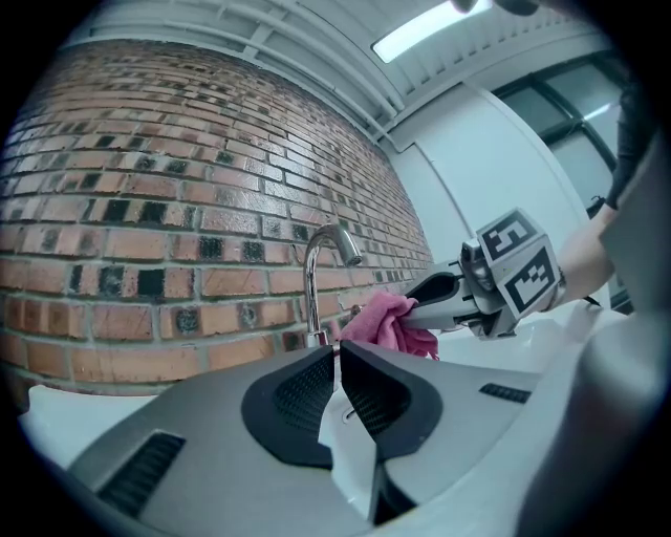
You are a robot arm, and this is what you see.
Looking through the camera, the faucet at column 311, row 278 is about 0.268m away.
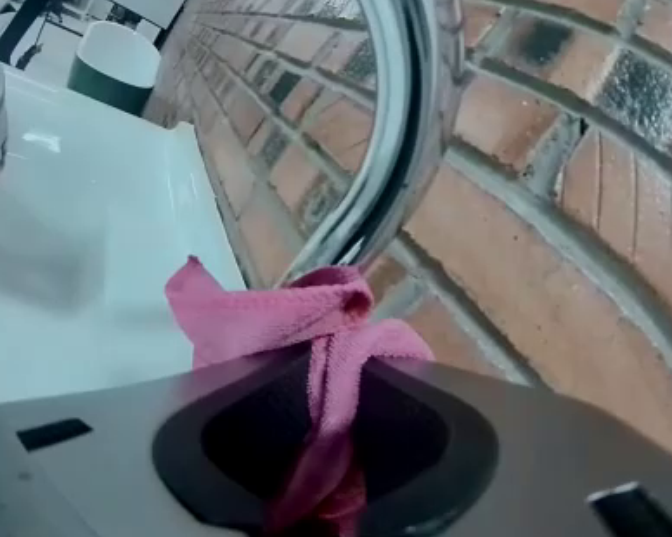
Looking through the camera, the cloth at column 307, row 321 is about 0.101m away.
